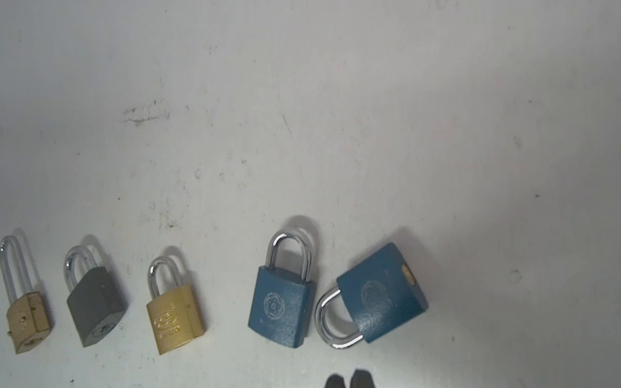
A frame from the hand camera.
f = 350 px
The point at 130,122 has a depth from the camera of 8.2 inches.
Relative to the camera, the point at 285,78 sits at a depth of 6.1 inches.
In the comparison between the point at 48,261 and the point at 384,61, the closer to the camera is the point at 384,61.
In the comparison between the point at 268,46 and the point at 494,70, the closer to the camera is the point at 494,70.
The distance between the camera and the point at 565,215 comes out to 4.0 inches.
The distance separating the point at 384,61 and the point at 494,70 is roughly 1.5 inches.
